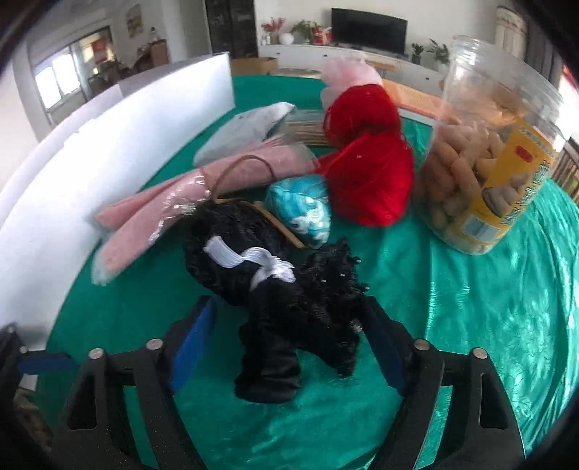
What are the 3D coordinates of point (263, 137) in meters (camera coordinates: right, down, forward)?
(-0.022, -0.099, 0.200)

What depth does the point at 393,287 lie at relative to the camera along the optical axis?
5.57 inches

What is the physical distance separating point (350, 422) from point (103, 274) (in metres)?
0.19

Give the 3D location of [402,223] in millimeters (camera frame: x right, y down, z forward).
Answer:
(100, -14, 172)

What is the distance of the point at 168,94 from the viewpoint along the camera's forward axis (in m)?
0.17

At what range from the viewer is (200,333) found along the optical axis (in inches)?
3.40

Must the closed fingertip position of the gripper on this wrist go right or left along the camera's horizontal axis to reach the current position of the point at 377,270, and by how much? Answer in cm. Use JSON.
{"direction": "right", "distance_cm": 6.5}

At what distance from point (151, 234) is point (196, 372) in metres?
0.10

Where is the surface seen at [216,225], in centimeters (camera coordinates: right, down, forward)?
(-3.4, -0.7, 10.6)

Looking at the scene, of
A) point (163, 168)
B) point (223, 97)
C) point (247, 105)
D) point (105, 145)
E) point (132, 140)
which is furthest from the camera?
point (247, 105)

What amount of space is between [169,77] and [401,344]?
27.5cm

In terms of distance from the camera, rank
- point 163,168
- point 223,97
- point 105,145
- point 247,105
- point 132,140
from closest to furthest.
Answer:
point 105,145
point 132,140
point 163,168
point 223,97
point 247,105

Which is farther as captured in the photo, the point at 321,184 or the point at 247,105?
the point at 247,105

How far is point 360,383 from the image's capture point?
108 millimetres

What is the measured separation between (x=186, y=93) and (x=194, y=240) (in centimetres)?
19.5

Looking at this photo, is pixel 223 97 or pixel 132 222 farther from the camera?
pixel 223 97

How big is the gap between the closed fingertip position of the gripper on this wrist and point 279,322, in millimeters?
37

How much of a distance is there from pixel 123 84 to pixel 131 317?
476 mm

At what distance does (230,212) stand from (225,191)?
61 millimetres

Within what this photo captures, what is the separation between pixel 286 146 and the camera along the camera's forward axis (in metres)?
0.17

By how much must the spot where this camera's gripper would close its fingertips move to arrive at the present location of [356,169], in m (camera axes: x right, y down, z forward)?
(0.046, -0.083, 0.008)

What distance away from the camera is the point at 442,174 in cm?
14.6

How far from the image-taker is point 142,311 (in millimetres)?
135

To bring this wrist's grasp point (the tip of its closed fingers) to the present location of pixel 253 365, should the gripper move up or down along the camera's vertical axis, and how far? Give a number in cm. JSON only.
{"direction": "down", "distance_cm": 2.0}

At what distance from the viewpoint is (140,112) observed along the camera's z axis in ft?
0.49

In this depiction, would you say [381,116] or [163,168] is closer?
[381,116]

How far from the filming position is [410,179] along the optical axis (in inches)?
5.95
